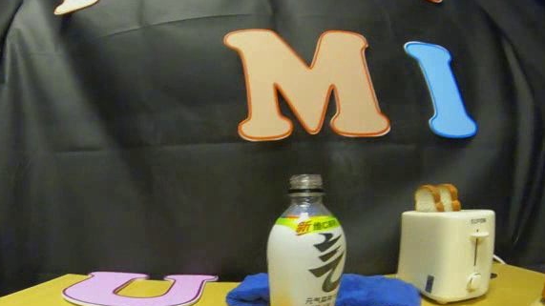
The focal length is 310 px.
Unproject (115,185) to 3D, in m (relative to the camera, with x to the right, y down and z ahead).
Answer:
(-0.386, 0.084, 0.675)

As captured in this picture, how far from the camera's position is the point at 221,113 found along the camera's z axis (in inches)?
28.12

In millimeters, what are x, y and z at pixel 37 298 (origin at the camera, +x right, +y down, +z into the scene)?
(-417, 300, 373)

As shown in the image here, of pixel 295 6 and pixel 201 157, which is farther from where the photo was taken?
pixel 295 6

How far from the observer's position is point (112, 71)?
2.399 feet

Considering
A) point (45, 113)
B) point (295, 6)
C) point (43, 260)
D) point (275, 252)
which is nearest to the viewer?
point (275, 252)

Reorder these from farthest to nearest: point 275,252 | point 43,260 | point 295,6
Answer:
point 295,6, point 43,260, point 275,252

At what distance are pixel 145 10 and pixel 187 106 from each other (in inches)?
15.64

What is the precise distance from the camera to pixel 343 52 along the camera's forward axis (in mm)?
754

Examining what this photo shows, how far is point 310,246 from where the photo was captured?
214 millimetres

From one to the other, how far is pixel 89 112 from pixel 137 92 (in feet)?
0.490

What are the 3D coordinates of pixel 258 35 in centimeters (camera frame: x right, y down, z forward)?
(-1.3, -34.2, 74.3)

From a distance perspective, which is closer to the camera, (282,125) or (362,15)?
(282,125)

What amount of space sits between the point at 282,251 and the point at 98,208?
24.35 inches

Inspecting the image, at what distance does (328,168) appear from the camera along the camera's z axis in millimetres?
715

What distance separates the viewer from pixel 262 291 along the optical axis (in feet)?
1.499

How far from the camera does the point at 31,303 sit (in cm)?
34.1

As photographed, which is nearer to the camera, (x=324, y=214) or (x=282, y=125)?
(x=324, y=214)

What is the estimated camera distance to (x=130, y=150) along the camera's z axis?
69.7cm

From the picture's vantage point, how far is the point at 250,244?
68.7cm

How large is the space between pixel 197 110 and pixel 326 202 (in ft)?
1.285

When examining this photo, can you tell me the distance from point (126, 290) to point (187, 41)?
0.707 m

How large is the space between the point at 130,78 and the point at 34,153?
34.8 centimetres
